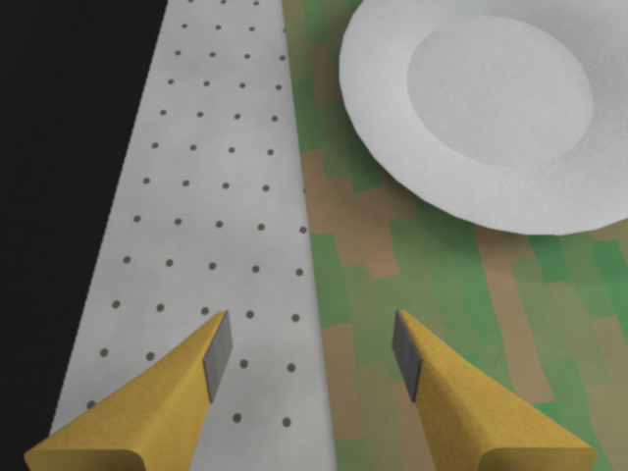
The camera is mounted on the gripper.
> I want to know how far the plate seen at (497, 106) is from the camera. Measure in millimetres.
157 mm.
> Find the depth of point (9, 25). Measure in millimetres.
361 mm.
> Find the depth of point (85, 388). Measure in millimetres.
126 mm.
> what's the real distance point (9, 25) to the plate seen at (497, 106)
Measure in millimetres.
566 mm.
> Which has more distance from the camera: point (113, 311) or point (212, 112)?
Point (212, 112).
